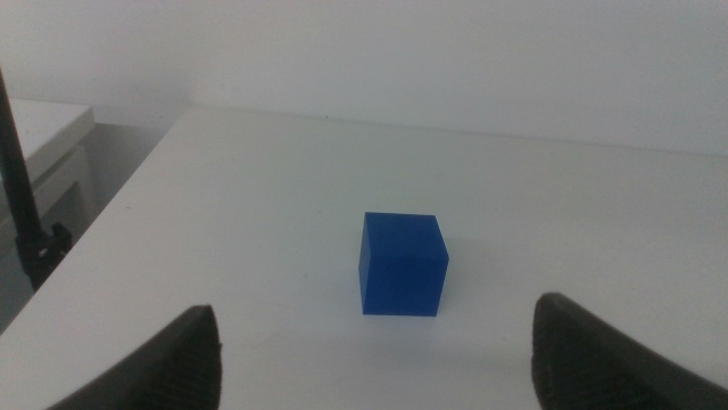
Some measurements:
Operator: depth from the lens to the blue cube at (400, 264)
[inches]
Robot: 13 in
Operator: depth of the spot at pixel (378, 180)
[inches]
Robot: 20 in
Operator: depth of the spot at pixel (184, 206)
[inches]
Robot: 17 in
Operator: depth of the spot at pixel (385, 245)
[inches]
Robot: 13 in
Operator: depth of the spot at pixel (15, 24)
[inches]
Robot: 23 in
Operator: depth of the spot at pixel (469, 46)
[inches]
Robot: 23 in
